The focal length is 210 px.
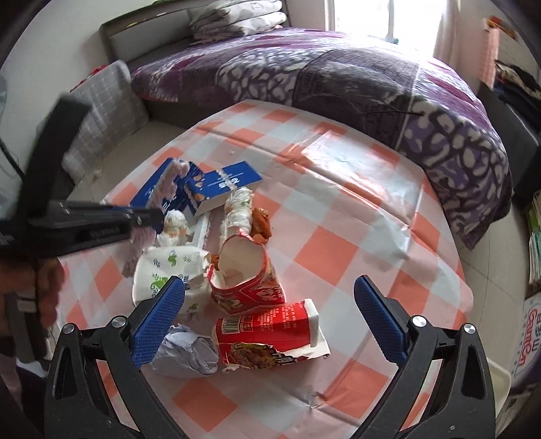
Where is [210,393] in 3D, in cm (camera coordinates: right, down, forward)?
(-6.2, 18.0, 15.5)

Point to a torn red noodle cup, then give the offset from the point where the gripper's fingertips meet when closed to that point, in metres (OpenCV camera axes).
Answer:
[247, 274], offset (-0.018, 0.001, 0.015)

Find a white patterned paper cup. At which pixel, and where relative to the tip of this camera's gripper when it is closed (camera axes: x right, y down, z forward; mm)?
(162, 274), offset (-110, 17, 56)

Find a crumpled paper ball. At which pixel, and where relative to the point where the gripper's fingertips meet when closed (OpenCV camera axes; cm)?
[186, 351], offset (-7.1, 7.3, 0.9)

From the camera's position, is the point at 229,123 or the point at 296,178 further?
the point at 229,123

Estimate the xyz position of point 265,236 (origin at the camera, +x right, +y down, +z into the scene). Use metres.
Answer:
(-0.005, 0.018, 0.242)

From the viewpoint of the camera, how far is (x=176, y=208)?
277 millimetres

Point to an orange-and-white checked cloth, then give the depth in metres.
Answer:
[338,216], 0.252 metres

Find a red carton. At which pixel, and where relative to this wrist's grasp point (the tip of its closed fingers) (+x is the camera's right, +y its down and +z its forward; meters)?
(271, 333), offset (-0.001, 0.058, 0.028)

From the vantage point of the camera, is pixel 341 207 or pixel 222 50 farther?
pixel 222 50

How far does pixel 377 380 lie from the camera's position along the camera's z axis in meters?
0.145

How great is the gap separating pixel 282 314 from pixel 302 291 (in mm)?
50

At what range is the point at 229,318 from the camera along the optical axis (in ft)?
0.554

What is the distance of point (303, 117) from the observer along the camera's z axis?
0.394 metres

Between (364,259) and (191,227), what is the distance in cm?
21.2

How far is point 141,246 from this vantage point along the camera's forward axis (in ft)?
0.692

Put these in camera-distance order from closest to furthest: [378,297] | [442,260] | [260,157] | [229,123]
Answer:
1. [378,297]
2. [442,260]
3. [260,157]
4. [229,123]

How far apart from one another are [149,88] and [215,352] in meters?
1.171

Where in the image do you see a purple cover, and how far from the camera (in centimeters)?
(338, 78), 35.4 centimeters

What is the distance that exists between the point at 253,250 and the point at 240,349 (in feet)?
0.272

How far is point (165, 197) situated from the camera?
20.1 cm

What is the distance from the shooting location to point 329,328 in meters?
0.186

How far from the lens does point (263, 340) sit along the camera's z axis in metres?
0.156
